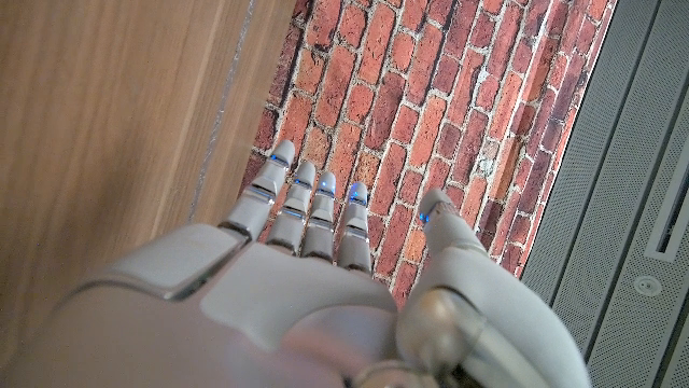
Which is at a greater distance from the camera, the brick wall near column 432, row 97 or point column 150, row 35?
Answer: The brick wall near column 432, row 97
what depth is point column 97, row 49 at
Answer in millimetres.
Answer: 126 mm
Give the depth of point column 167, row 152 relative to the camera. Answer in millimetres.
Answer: 221 mm
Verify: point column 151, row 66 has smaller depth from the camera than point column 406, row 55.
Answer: Yes
